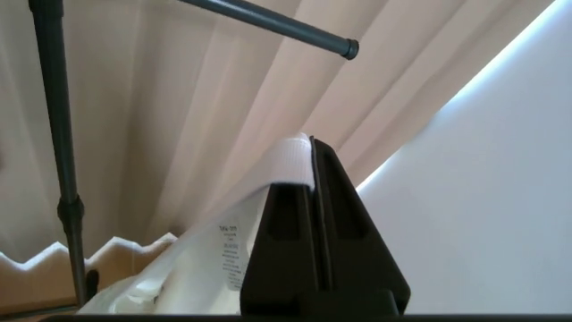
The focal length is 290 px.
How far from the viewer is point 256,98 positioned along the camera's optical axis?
0.737 meters

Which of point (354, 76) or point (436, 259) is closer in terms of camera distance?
point (354, 76)

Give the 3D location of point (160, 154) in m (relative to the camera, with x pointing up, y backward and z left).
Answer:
(0.022, -0.818, 0.351)

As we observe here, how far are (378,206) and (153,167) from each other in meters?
0.840

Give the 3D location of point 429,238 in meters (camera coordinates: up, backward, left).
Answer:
(-0.255, -0.972, -0.483)

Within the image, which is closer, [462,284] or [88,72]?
[88,72]

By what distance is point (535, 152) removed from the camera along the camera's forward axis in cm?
74.0

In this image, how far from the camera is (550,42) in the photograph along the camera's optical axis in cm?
72.6

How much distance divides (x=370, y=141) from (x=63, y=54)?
914mm

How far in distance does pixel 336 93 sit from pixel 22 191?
905 mm

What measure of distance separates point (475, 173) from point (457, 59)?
334 mm

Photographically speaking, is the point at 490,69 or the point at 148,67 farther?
the point at 490,69

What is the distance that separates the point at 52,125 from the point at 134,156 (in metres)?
0.510

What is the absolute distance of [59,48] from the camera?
27.1cm

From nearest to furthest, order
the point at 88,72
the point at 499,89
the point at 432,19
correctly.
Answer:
the point at 88,72, the point at 432,19, the point at 499,89

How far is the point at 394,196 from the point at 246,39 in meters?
0.798

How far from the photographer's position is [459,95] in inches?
35.65

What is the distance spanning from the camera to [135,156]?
0.815 m

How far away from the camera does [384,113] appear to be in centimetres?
91.8

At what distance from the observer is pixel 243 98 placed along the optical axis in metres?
0.731

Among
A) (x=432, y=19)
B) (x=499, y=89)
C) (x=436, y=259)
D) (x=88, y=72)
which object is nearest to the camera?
(x=88, y=72)

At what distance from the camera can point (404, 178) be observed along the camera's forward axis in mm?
1070

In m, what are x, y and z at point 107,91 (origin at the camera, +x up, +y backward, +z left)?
(0.151, -0.619, 0.381)
